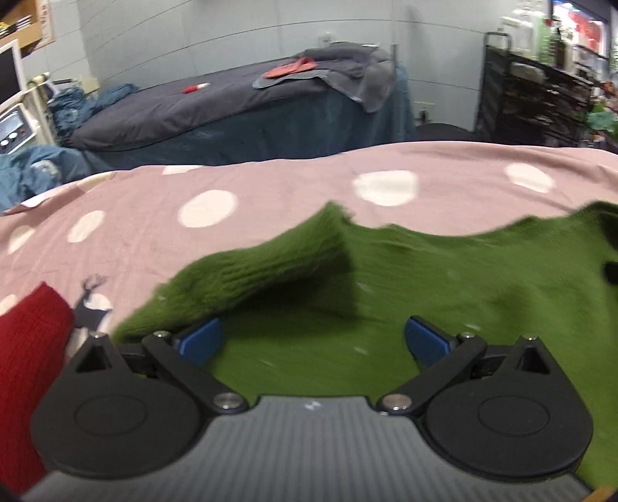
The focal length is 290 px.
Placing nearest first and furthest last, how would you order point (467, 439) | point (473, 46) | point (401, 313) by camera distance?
point (467, 439) → point (401, 313) → point (473, 46)

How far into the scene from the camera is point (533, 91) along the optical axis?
0.593 meters

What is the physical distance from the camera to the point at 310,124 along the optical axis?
0.693 metres

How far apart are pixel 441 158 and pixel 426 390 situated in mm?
331

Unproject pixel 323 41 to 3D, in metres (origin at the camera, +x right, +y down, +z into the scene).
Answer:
(0.054, -0.947, 1.062)

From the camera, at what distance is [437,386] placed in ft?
0.206

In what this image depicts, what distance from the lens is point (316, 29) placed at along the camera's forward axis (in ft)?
3.412

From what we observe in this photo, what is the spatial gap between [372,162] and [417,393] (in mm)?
312

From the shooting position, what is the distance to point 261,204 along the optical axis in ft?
0.980

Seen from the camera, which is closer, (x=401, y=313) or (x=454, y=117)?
(x=401, y=313)

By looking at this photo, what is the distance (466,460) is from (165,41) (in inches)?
76.48

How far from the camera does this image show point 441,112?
113.8 cm

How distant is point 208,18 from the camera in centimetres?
107.8

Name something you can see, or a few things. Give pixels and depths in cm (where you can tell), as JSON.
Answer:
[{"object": "red ribbed knit garment", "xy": [27, 370]}, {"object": "fuzzy green knitted sweater", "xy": [443, 278], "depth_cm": 18.1}]

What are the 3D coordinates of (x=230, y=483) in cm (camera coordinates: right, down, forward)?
(-1.4, 4.0, 3.5)

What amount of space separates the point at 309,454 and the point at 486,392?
0.152 ft

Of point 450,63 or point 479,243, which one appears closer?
point 479,243

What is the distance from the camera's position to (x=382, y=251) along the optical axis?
0.193m
